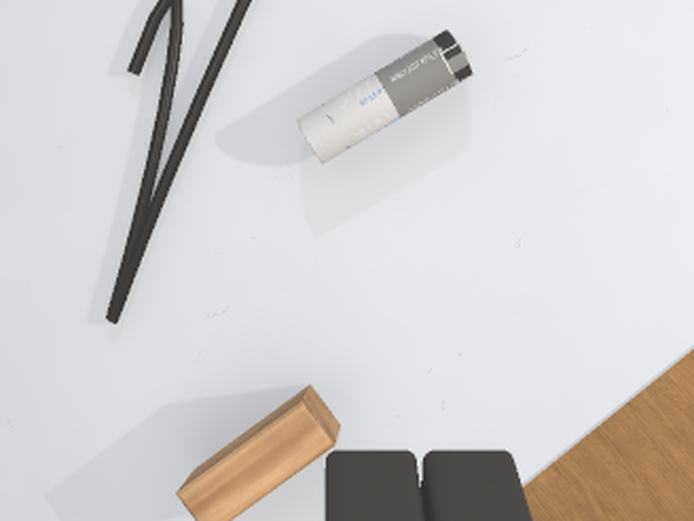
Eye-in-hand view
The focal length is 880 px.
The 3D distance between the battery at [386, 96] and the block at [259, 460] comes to 0.15 m.
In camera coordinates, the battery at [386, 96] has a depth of 0.34 m.
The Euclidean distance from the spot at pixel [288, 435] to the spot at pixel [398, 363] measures 0.06 m.
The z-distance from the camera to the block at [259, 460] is 0.35 m.
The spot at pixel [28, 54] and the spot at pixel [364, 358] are 0.19 m apart.
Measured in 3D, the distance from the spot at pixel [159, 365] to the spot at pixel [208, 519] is 0.07 m.
